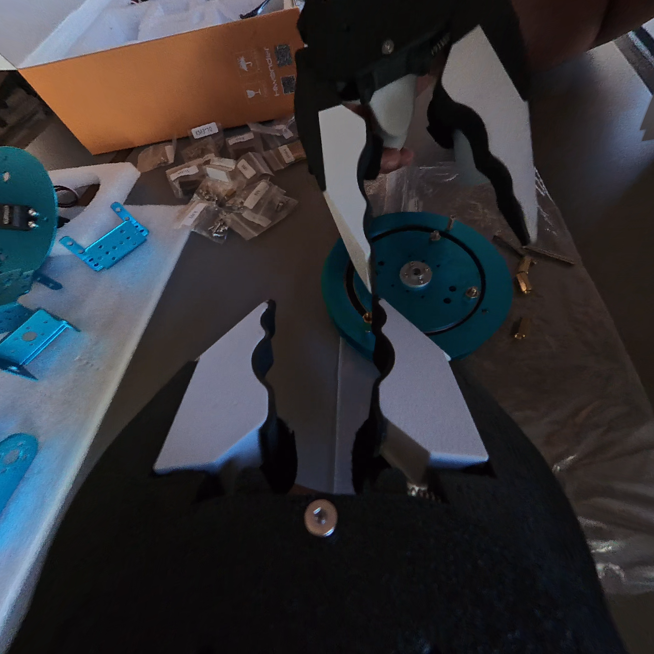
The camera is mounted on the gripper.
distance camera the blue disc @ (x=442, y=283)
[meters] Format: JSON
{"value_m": 0.176}
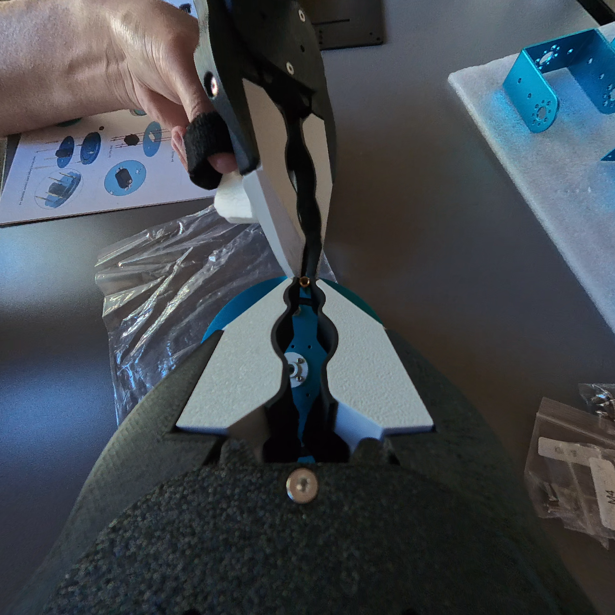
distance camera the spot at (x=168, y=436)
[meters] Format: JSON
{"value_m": 0.062}
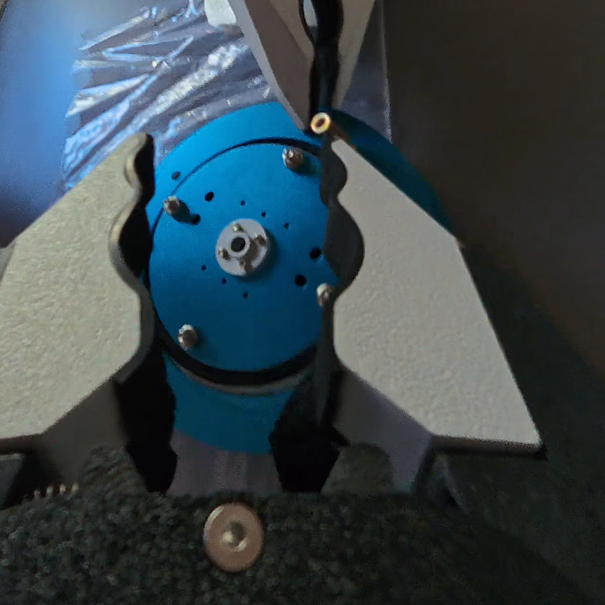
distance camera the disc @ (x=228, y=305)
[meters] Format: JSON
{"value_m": 0.171}
